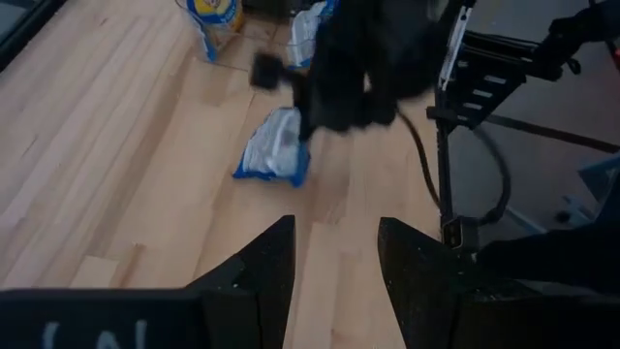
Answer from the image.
Which is closer to where the photo was taken from, point [336, 203] or point [342, 117]?
Point [342, 117] is in front.
Based on this photo, what's the distance between point [115, 59] and point [595, 63]?
Roughly 3100 mm in a straight line.
Estimate, in the real 3D scene, the distance from point [228, 331] to point [342, 117].
Best guess: 294 mm.
If I drew a straight line from point [336, 203] to point [488, 193], how long would it be?
I'd say 1380 mm.
